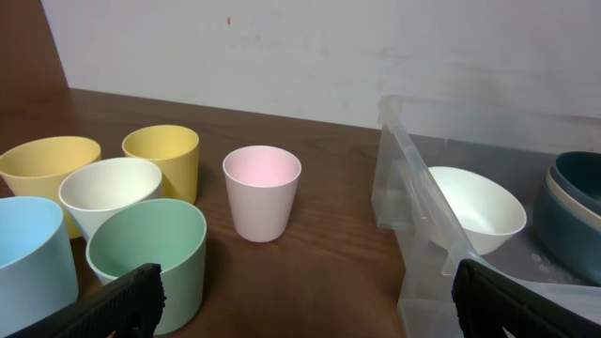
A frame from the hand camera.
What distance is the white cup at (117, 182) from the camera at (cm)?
29.1
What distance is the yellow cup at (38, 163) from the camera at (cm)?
30.2
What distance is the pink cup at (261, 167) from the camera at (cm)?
34.2
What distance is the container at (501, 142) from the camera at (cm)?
37.6
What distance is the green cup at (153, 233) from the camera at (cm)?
25.4
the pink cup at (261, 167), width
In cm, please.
6.6
